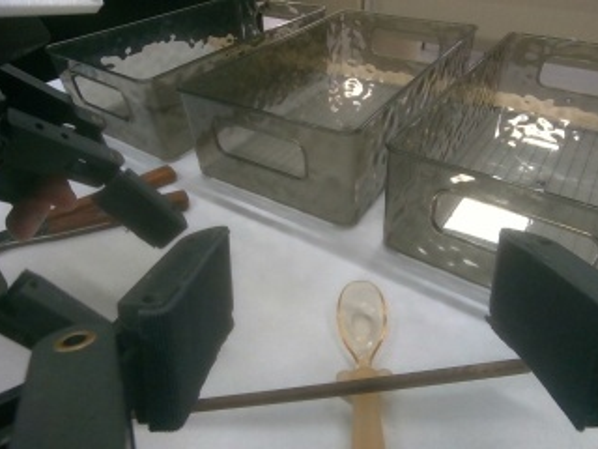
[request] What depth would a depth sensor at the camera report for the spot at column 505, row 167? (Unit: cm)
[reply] 33.5 cm
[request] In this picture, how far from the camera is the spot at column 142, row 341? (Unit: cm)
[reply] 6.8 cm
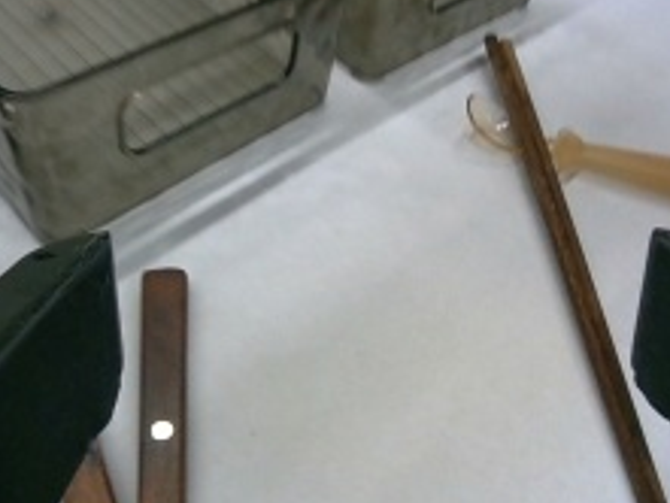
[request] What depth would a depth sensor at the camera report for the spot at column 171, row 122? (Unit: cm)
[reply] 28.7 cm
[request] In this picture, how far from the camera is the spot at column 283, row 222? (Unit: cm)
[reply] 27.3 cm
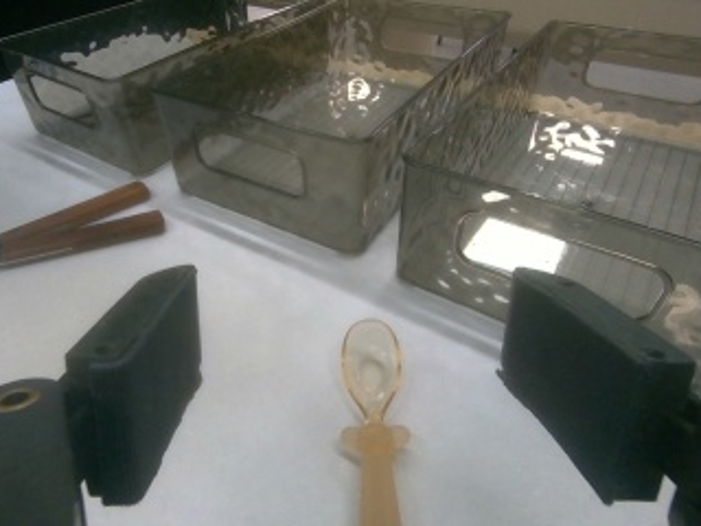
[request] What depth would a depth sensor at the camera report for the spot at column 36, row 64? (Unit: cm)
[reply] 33.6 cm
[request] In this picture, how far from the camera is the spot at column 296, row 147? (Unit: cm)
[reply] 25.3 cm
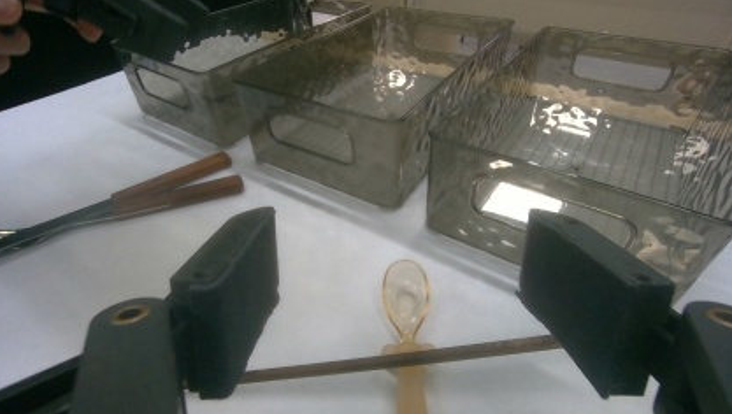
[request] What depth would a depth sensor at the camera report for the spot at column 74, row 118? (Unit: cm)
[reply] 42.6 cm
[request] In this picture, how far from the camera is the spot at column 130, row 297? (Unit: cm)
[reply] 23.7 cm
